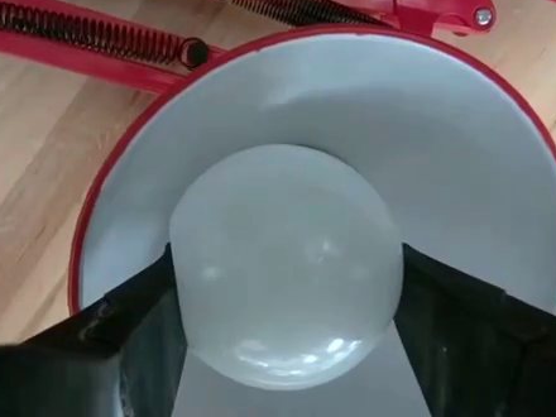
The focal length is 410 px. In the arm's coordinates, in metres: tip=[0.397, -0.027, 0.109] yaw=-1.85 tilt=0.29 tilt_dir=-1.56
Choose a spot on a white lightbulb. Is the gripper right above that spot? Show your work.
White lightbulb: pixel (286, 278)
Going straight down, the gripper lands at: (292, 261)
Error right in the picture: about -0.009 m
Error up in the picture: about 0.005 m (measured parallel to the ground, though from here the point appears below the landing spot)
Picture right, in the arm's axes = (cos(yaw), sin(yaw)) = (cos(-1.85), sin(-1.85)) = (-0.276, -0.961)
Picture up, in the arm's axes = (-sin(yaw), cos(yaw)) = (0.961, -0.276)
Move = error right * picture right + error up * picture up = -0.009 * (-0.276, -0.961) + 0.005 * (0.961, -0.276) = (0.007, 0.007) m
Target = tip + move = (0.397, -0.027) + (0.007, 0.007) = (0.404, -0.020) m
Length of the move = sqrt(0.007^2 + 0.007^2) = 0.010 m
Lined up (within 0.02 m)? 0.010 < 0.02, so yes
